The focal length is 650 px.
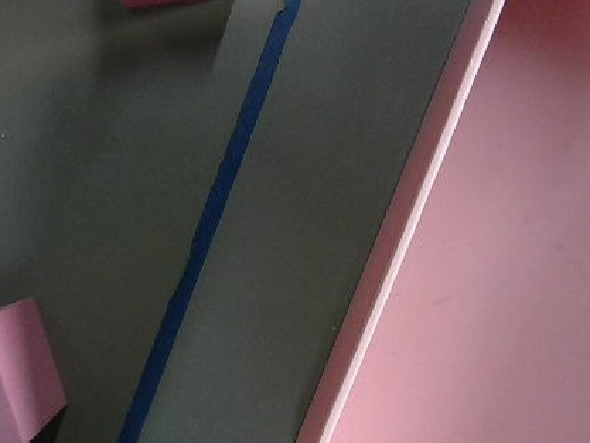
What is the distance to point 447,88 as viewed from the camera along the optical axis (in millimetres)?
284

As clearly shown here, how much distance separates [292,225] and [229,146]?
53 millimetres

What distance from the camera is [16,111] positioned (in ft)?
1.098

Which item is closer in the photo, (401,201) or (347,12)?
(401,201)

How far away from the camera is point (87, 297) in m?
0.339

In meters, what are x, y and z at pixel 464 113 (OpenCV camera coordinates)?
(0.087, -0.055, 0.339)

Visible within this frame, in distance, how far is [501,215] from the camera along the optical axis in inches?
13.40

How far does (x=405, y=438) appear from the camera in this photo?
342mm

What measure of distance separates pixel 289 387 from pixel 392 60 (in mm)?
178

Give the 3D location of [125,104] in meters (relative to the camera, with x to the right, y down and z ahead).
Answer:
(-0.089, -0.062, 0.336)

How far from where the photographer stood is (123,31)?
33.5 cm

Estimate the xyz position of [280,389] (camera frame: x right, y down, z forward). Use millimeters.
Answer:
(-8, 87, 342)

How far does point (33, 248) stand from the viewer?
337 millimetres

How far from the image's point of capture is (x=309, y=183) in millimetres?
340

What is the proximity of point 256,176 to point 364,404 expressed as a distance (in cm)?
12.9

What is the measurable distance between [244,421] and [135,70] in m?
0.192

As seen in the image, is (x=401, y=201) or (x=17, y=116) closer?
(x=401, y=201)

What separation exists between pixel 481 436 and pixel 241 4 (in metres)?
0.254

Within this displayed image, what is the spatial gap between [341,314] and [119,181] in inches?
5.32

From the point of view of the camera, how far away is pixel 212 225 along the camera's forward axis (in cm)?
33.9

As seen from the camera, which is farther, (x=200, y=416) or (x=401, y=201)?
(x=200, y=416)
